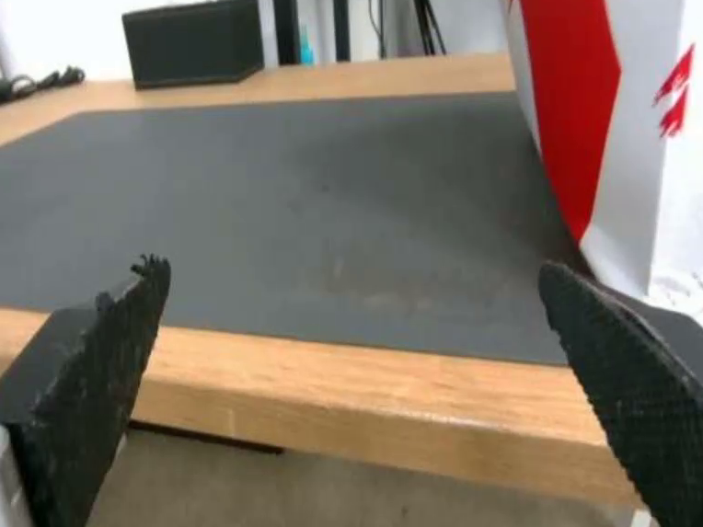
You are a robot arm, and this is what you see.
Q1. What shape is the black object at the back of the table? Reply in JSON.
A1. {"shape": "box"}

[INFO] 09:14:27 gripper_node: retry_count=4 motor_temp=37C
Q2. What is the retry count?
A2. The retry count is 4.

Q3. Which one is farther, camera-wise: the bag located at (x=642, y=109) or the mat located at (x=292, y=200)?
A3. the mat

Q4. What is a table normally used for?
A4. A table is normally used for holding things or working on.

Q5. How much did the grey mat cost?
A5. I can't tell the mat's price from a photo.

